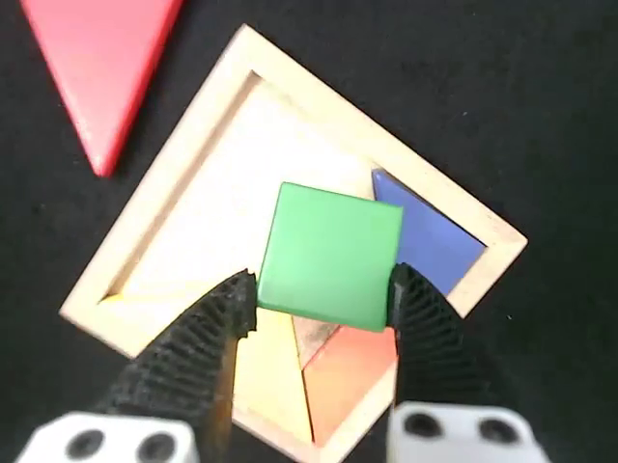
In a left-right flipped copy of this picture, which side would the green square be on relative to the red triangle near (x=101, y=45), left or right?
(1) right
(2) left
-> 2
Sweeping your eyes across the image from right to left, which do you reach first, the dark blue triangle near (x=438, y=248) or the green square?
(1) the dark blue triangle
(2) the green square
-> 1
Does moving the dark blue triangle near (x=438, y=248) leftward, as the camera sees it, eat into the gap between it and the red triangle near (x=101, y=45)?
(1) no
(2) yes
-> 2
